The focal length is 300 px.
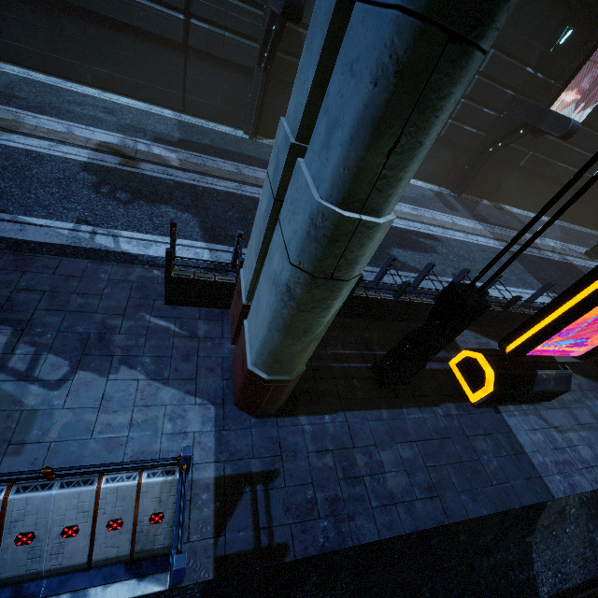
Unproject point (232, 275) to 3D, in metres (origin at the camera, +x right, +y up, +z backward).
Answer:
(-1.35, 0.48, -6.04)

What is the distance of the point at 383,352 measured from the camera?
6.60 metres

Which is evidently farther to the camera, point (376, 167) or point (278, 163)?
point (278, 163)

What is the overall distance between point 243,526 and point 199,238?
584cm

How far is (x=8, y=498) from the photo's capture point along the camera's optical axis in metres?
2.73

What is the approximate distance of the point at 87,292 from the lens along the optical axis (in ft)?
17.3

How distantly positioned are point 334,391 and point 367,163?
4.35 meters

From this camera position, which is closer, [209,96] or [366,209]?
[366,209]

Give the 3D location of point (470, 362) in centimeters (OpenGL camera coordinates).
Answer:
(365, -134, -636)

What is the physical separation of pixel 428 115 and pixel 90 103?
13.1m

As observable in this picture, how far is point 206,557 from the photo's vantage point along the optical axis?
11.2 ft

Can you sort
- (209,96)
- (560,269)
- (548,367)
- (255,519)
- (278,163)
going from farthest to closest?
1. (560,269)
2. (209,96)
3. (548,367)
4. (255,519)
5. (278,163)

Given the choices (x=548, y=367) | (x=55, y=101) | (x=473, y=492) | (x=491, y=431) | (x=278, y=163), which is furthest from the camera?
(x=55, y=101)

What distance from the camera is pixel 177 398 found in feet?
14.9

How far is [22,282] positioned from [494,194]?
2261 centimetres

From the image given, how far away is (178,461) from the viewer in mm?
2992

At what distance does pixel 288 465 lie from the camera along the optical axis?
4.38 meters

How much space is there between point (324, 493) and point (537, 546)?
4.57 m

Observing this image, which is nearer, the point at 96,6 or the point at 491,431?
the point at 491,431

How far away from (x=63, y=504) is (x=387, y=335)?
6103 millimetres

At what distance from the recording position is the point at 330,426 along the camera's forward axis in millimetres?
5004

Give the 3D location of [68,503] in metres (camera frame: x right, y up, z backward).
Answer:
(-2.22, -1.97, -2.88)

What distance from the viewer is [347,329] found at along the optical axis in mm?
6742
